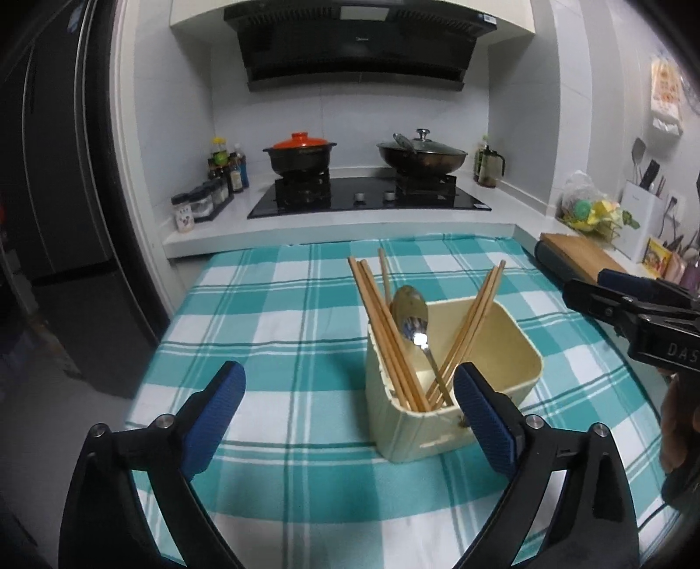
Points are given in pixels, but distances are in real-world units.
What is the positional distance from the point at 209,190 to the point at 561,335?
1010 millimetres

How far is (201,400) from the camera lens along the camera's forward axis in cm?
8.1

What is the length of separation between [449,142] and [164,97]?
3.830 feet

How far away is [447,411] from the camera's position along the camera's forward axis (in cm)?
18.2

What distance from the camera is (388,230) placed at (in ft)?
2.218

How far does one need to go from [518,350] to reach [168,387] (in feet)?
1.556

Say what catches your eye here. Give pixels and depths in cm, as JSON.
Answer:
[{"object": "red-lidded pot", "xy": [300, 153], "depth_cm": 76.1}, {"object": "black hob", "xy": [367, 197], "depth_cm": 83.6}, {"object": "metal spoon", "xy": [409, 308], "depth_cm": 27.0}, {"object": "lidded wok", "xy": [422, 156], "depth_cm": 73.3}, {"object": "cream rectangular holder", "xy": [494, 350], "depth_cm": 28.8}]

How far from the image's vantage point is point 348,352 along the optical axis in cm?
39.9

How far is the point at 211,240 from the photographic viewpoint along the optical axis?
64.9 cm

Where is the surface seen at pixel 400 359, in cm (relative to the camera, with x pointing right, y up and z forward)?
(5.4, -7.1, 26.6)

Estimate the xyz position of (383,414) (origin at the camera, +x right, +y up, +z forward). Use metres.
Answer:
(0.033, -0.114, 0.228)

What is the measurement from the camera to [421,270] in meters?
0.577

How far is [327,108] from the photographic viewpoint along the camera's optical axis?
0.957m

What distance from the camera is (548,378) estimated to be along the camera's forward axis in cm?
31.8

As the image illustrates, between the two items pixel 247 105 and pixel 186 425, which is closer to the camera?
pixel 186 425

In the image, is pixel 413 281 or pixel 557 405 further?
pixel 413 281

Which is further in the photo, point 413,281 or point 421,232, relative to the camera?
point 421,232

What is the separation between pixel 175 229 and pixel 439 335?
792 millimetres
